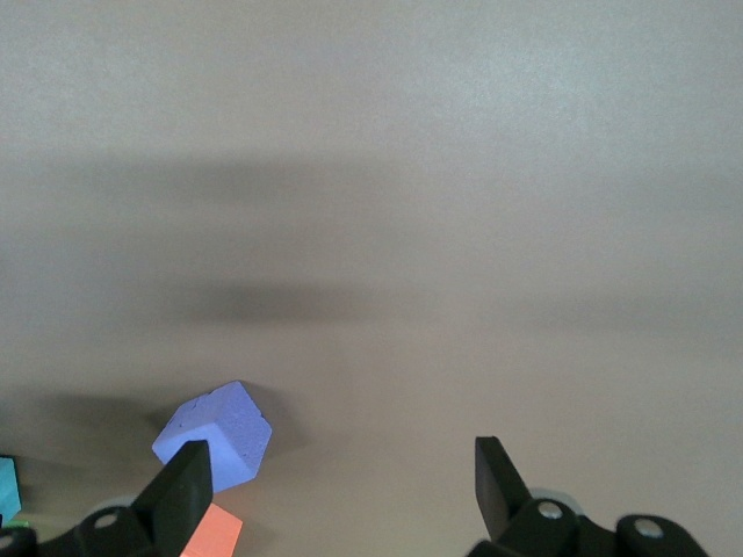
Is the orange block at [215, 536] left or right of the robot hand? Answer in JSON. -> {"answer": "left"}
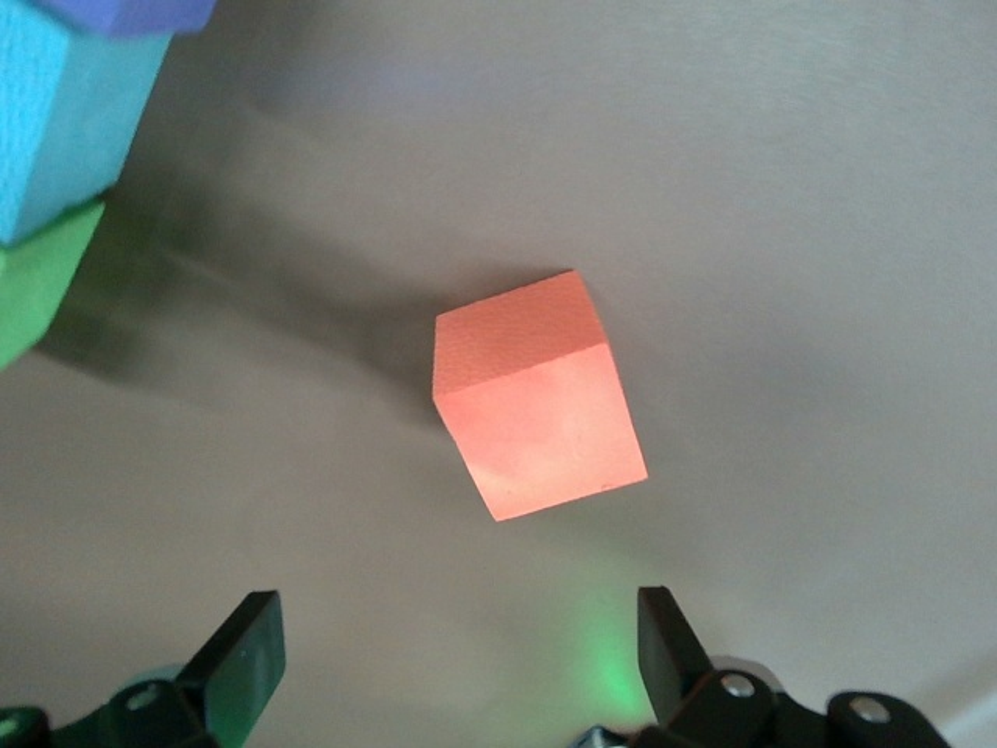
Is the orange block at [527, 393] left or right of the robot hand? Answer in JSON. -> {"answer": "right"}
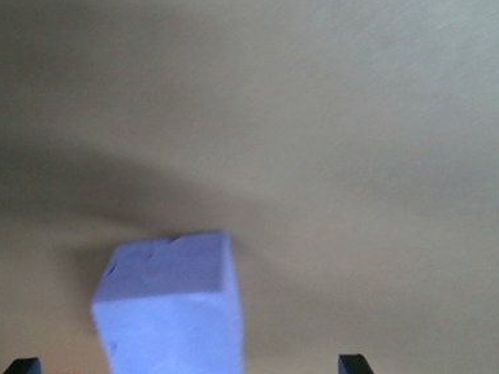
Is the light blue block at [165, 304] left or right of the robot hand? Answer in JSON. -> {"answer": "left"}
